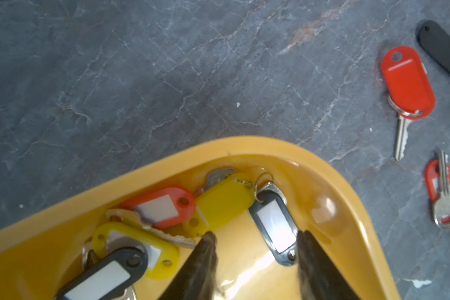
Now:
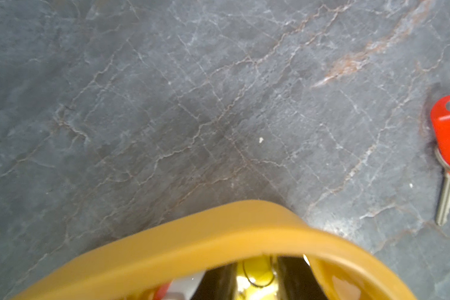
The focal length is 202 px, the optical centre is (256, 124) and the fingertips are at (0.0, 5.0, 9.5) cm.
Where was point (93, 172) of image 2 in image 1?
[97, 147]
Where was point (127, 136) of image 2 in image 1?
[122, 113]
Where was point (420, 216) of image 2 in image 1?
[381, 154]
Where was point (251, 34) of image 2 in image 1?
[220, 15]
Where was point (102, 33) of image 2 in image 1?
[90, 27]
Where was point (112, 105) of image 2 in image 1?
[106, 88]
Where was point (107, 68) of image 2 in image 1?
[98, 56]
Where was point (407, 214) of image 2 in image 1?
[370, 154]
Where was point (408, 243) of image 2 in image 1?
[372, 178]
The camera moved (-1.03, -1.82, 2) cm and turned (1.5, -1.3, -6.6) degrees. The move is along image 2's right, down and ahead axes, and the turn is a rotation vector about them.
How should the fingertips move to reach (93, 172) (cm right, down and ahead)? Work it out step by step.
Match in image 1: (97, 147)
Lens distortion: small
Corrected for the turn = (97, 147) rotated by (-1.5, 1.3, 6.6) degrees = (102, 134)
Shift in y = 134 - 172 = -38 px
Pixels from centre = 134 - 124 = 10 px
Depth = (focal length · move down - pixels from centre · move ahead) / shift = (202 · (-1.82) - 10 · 2) / (-38) = (-367.64 - 20) / (-38) = -387.64 / (-38) = 10.2 cm
Right of the camera = (x - centre x) · depth / focal length = (93 - 256) · 10.2 / 202 = -8.2 cm
Down from the camera = (y - centre y) · depth / focal length = (172 - 124) · 10.2 / 202 = 2.4 cm
From the fingertips = (right, down, depth) - fingertips = (-8.2, 2.4, 10.2) - (0.0, 5.0, 9.5) = (-8.2, -2.6, 0.7) cm
Between the fingers? no
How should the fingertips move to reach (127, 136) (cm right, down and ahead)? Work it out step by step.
Match in image 1: (122, 113)
Lens distortion: small
Corrected for the turn = (122, 113) rotated by (-1.5, 1.3, 6.6) degrees = (131, 104)
Shift in y = 104 - 136 = -32 px
Pixels from centre = 104 - 124 = -20 px
Depth = (focal length · move down - pixels from centre · move ahead) / shift = (202 · (-1.82) - (-20) · 2) / (-32) = (-367.64 - (-40)) / (-32) = -327.64 / (-32) = 10.2 cm
Right of the camera = (x - centre x) · depth / focal length = (127 - 256) · 10.2 / 202 = -6.5 cm
Down from the camera = (y - centre y) · depth / focal length = (136 - 124) · 10.2 / 202 = 0.6 cm
From the fingertips = (right, down, depth) - fingertips = (-6.5, 0.6, 10.2) - (0.0, 5.0, 9.5) = (-6.5, -4.4, 0.7) cm
Between the fingers? no
